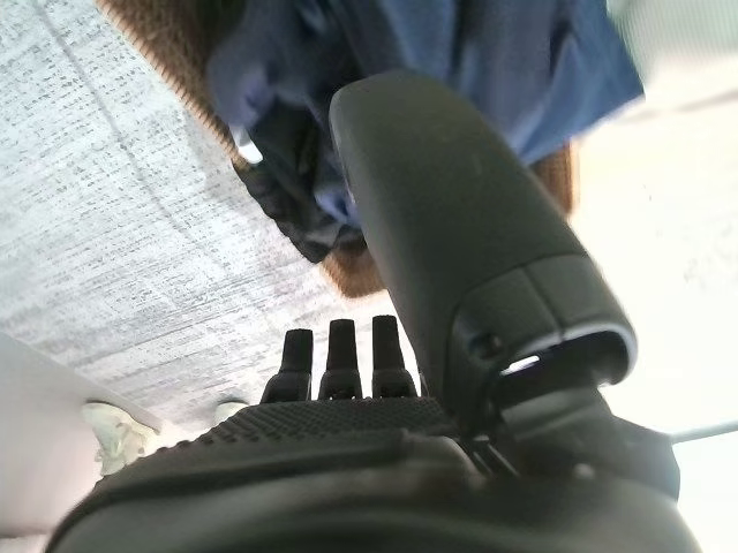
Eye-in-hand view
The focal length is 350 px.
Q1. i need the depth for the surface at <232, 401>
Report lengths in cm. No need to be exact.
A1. The surface at <232, 401> lies at roughly 102 centimetres from the camera.

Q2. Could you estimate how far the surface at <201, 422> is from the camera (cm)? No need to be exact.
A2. The distance from the camera to the surface at <201, 422> is 107 centimetres.

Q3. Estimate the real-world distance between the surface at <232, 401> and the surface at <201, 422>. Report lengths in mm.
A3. The real-world distance between the surface at <232, 401> and the surface at <201, 422> is approximately 152 millimetres.

